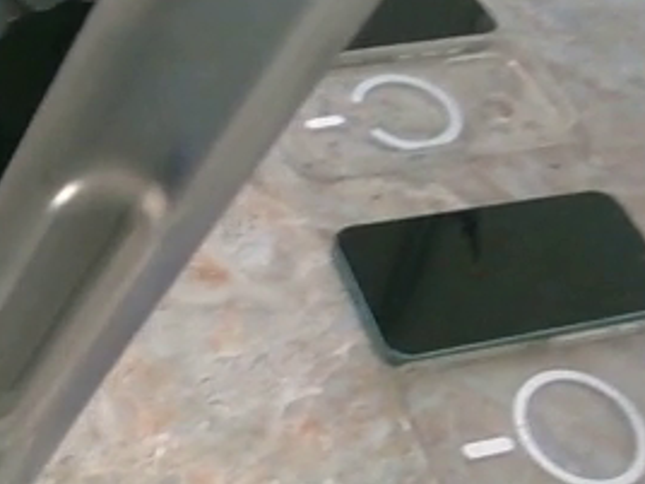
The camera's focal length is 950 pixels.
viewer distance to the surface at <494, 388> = 387 millimetres
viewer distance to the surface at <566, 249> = 437 millimetres
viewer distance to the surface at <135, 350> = 356 millimetres
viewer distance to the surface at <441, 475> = 354 millimetres
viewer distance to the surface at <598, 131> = 516 millimetres
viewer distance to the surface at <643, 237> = 454 millimetres
